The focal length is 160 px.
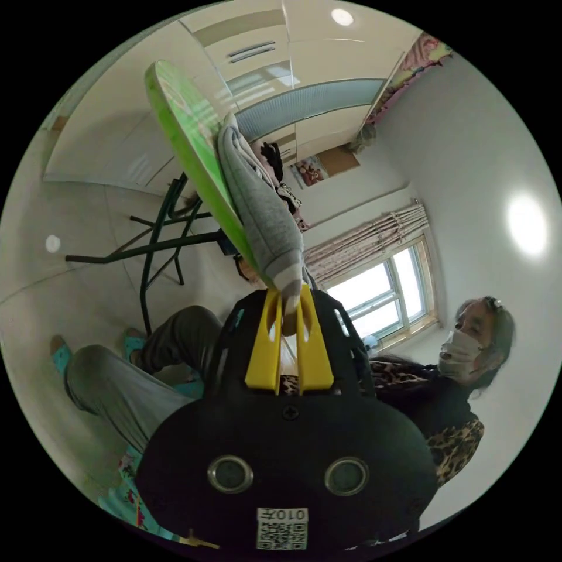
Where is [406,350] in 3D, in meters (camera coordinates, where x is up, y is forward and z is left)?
(-1.243, 2.518, -2.400)

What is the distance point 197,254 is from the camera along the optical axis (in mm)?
1600

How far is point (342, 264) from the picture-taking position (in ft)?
7.94

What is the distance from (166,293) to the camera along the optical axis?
3.685ft

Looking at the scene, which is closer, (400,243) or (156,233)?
(156,233)

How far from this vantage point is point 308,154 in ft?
6.37

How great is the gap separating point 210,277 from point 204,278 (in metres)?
0.10

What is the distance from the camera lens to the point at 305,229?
2.51 m

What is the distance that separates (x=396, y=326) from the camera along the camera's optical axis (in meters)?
2.92

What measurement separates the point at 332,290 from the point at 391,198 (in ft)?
6.41

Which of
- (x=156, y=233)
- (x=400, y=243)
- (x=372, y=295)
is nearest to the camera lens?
(x=156, y=233)

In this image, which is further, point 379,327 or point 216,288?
point 379,327

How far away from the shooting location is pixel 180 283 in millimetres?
1264

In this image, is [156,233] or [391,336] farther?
[391,336]

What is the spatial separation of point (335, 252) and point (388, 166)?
1904 mm

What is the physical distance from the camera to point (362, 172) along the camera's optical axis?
2.18m

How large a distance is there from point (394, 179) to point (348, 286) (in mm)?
2150

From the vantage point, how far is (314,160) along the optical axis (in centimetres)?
220.3

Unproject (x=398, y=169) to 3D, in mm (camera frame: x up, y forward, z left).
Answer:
(2032, 2004, -2022)

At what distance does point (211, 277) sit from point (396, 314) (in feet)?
11.17

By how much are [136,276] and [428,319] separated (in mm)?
4448

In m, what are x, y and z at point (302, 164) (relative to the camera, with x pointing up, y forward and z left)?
(1.973, 2.250, -0.338)

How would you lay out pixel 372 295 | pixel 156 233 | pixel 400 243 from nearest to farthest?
pixel 156 233 < pixel 400 243 < pixel 372 295
